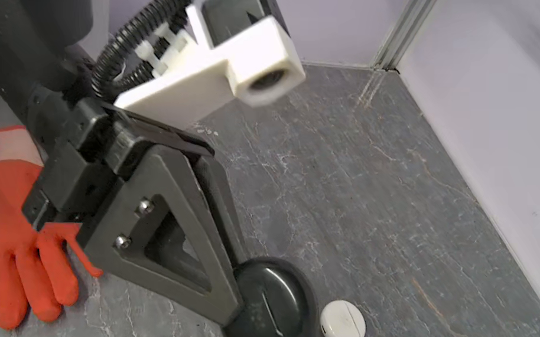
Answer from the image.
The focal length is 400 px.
How far back from the lens is the surface at (93, 290)? Measure in cm.
About 37.0cm from the camera.
the camera and the surface at (388, 270) less than 82cm apart? (yes/no)
Yes.
Compare the depth of the surface at (129, 146) and the surface at (468, 224); which is closer to the camera?
It looks like the surface at (129, 146) is nearer.
Tell which is farther away: the surface at (61, 264) or the surface at (429, 167).
Looks like the surface at (429, 167).
What distance separates the surface at (168, 158) from the camera? Measure in cm.
About 18.1cm from the camera.
